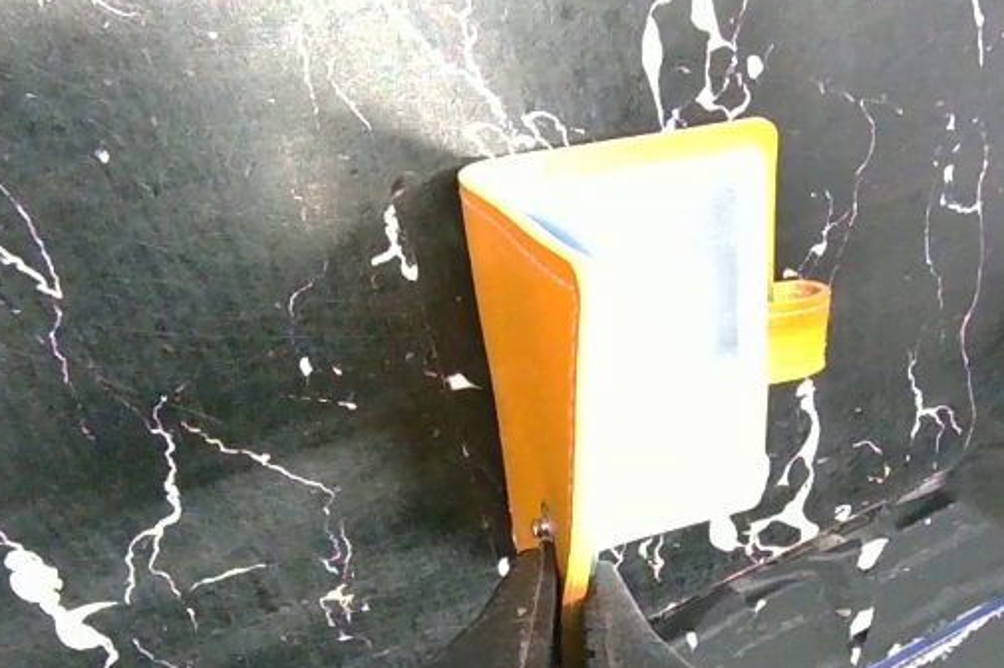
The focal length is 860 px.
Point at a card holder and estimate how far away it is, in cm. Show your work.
Position in the image: (649, 334)
Opposite edges: (627, 140), (689, 523)
Apparent size = √((689 - 627)² + (523 - 140)²) = 388 px
Actual size ≈ 9.7 cm
Distance from the camera = focal length × actual size / apparent size = 860 × 9.7 / 388 = 21.5 cm
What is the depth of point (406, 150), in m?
0.170
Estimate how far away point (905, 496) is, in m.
0.290
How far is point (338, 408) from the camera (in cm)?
18.8
